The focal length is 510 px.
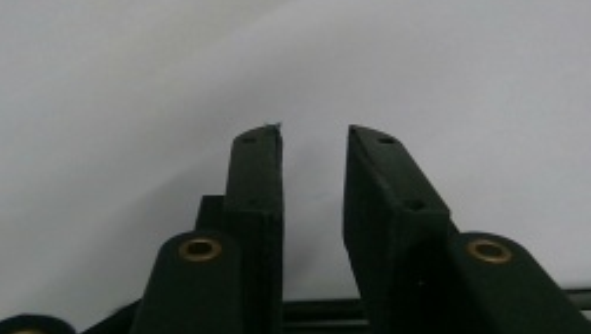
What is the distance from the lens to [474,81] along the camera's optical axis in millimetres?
150

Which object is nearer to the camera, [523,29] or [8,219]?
[8,219]

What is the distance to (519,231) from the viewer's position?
135 mm

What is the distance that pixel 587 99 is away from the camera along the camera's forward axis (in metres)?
0.15

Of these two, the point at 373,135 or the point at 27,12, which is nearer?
the point at 373,135

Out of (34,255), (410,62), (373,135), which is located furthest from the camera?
(410,62)

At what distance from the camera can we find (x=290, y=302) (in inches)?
5.02

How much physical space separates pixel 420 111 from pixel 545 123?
3.5 cm

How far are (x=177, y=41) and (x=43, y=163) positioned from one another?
53 mm

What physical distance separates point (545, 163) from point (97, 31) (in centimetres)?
13.6

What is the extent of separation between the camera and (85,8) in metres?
0.16

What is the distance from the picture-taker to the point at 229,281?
66mm

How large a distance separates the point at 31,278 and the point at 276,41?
0.10 meters

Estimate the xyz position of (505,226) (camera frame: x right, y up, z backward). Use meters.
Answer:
(0.054, -0.015, -0.135)

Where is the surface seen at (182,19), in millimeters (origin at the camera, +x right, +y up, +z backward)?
(-36, 46, -157)

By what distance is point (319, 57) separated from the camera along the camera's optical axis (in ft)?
0.50

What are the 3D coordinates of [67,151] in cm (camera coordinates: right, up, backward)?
(-6.4, 0.4, -14.0)

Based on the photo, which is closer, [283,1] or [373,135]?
[373,135]

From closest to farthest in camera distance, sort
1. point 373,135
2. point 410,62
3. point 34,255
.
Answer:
point 373,135 → point 34,255 → point 410,62

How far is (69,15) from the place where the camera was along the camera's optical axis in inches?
6.17

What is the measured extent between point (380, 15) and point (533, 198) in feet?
0.23

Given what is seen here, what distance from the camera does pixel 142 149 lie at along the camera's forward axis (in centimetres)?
14.1

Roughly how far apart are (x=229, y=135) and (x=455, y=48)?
73 millimetres
